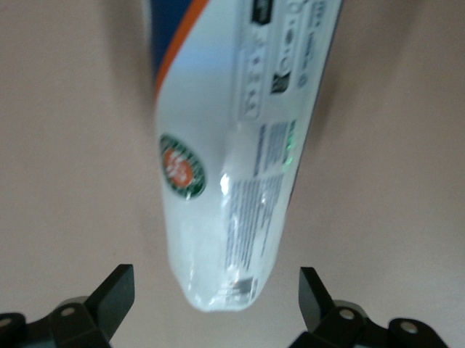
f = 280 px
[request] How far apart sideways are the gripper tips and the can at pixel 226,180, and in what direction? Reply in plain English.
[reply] It comes to 0.7 centimetres to the right.
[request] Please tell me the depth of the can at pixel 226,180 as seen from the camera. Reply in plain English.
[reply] 11.4 centimetres.
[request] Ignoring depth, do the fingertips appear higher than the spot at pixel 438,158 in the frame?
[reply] No.
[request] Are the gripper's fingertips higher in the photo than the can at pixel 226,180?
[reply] No.
